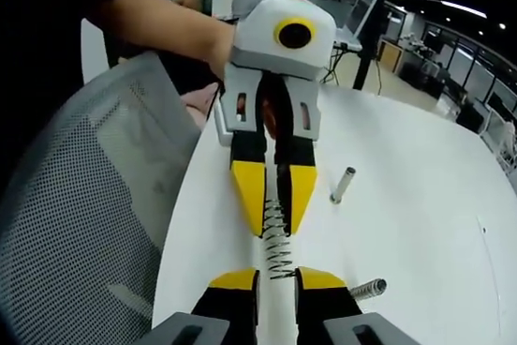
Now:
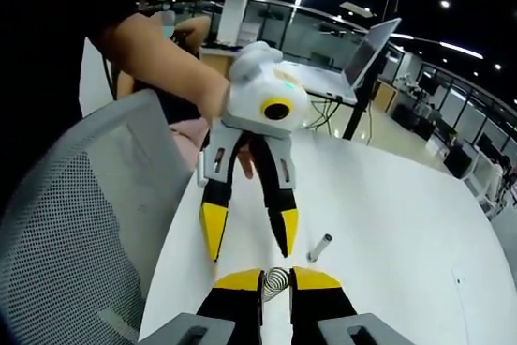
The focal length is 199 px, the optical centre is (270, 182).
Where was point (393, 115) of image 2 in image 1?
[401, 75]
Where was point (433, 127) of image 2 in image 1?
[442, 86]
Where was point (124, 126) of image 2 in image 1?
[128, 88]
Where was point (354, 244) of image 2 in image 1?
[378, 185]
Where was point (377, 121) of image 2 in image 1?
[386, 79]
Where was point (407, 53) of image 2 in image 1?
[409, 13]
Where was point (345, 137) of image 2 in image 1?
[355, 88]
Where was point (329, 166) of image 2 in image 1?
[342, 113]
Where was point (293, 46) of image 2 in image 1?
hidden
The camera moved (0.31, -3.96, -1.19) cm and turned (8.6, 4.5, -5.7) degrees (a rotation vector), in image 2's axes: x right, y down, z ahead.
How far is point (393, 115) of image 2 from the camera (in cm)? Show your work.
Match in image 1: (401, 75)
Lens distortion: too large to triangulate
Depth ≈ 414.3 cm
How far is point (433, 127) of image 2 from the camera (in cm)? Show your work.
Match in image 1: (442, 86)
Lens distortion: too large to triangulate
Depth ≈ 355.4 cm
